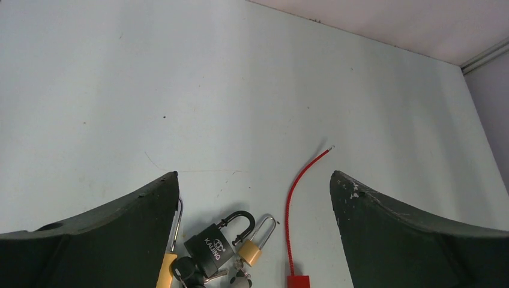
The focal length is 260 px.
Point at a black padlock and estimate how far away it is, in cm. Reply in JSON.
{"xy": [210, 251], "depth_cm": 34.3}
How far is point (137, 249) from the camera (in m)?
0.10
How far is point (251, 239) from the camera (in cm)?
39.0
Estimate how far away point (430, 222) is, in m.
0.07
